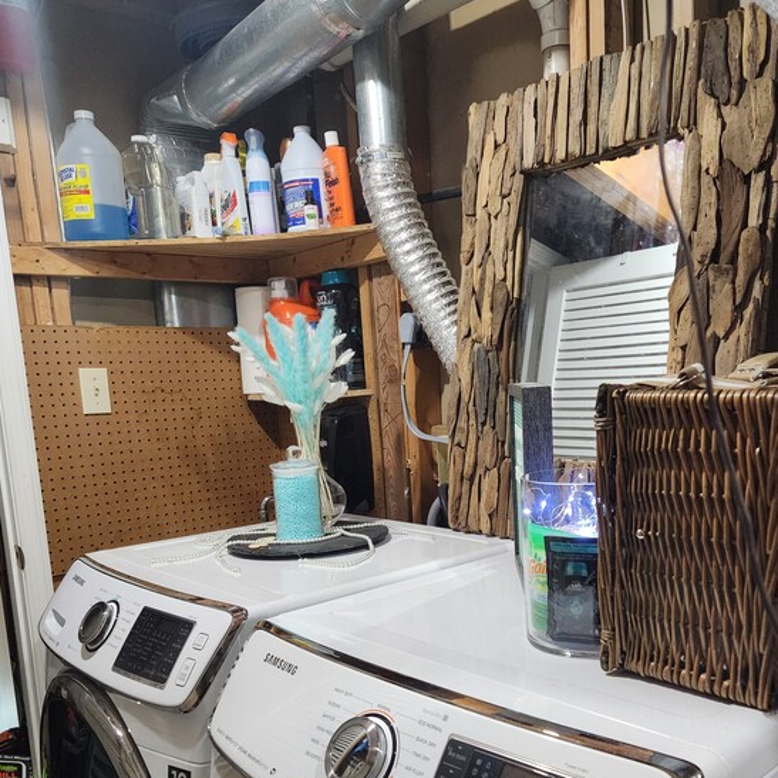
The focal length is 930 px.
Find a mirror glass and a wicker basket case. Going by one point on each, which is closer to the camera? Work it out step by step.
Mirror glass: at (596, 283), depth ≈ 141.1 cm
Wicker basket case: at (701, 535), depth ≈ 88.6 cm
Comparison: 88.6 < 141.1
Closer to the camera: wicker basket case
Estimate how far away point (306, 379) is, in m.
1.531
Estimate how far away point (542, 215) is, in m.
1.476
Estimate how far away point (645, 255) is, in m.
1.341
